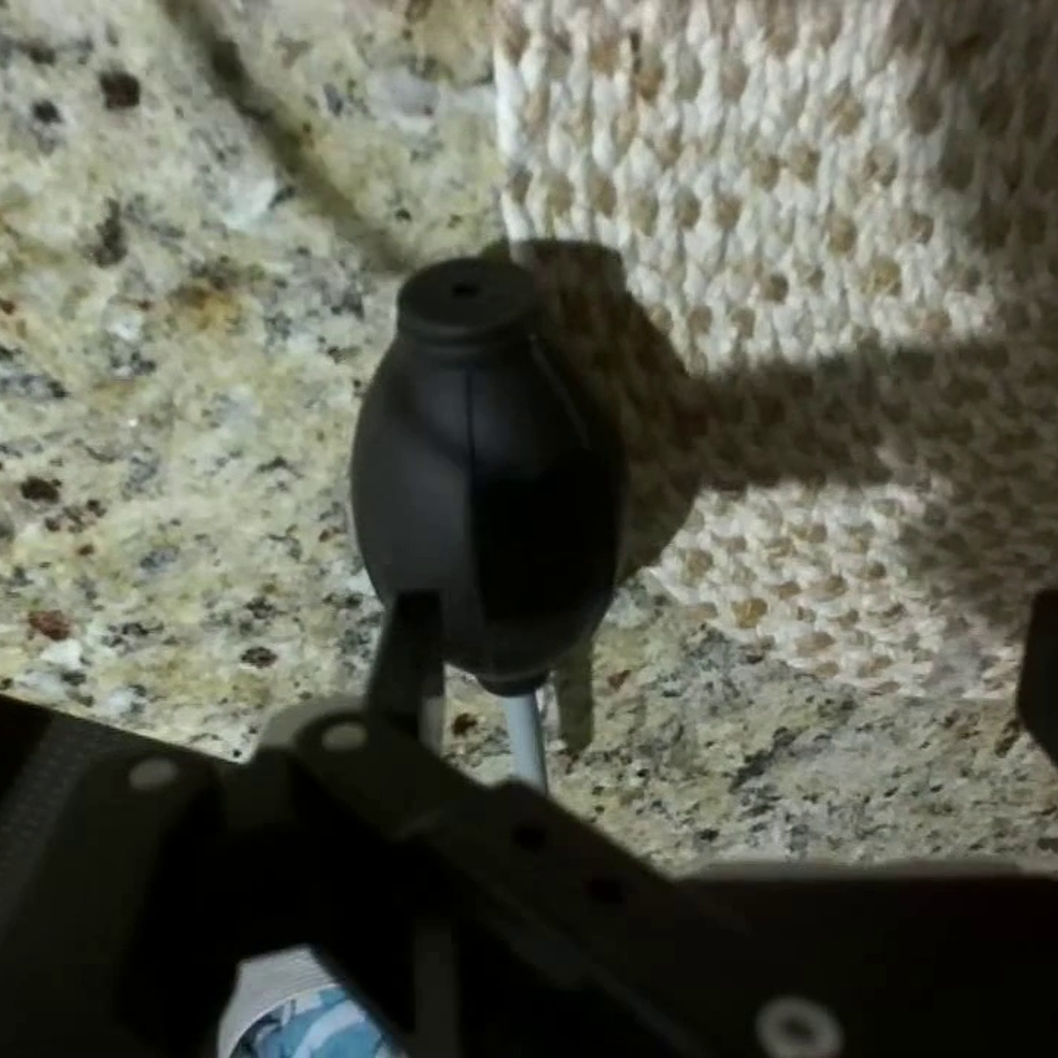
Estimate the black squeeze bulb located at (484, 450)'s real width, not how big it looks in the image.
5.0 cm

